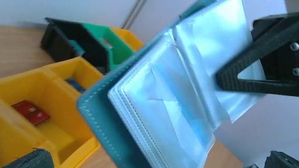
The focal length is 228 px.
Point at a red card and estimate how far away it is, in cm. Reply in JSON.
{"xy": [30, 113], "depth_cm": 40.5}
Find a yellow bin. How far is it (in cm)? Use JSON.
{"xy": [60, 70], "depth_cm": 46.8}
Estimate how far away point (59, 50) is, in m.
0.57
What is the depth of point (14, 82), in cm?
36.1
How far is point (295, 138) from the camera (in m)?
0.71
